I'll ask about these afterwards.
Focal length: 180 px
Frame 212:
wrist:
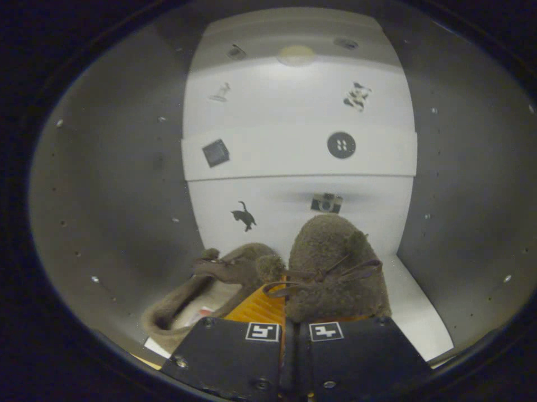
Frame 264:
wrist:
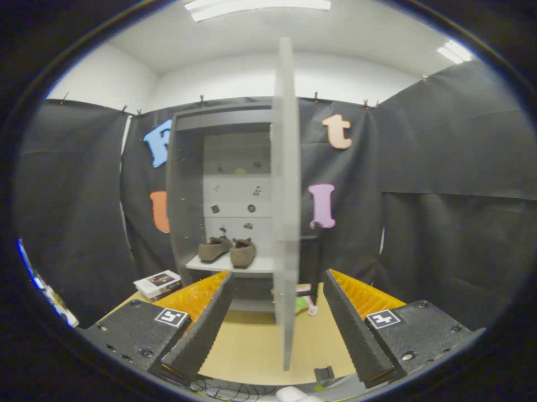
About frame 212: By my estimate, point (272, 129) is 230 mm from the camera.
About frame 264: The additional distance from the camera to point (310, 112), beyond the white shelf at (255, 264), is 396 mm.
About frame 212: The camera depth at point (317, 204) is 252 mm.
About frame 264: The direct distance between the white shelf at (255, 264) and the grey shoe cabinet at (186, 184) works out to 444 mm.
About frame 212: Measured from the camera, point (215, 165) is 255 mm away.
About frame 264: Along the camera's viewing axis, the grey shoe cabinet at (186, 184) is 662 mm out.
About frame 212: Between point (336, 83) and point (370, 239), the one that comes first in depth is point (336, 83).
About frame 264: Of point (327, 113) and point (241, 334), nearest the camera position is point (241, 334).
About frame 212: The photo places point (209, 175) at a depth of 261 mm.
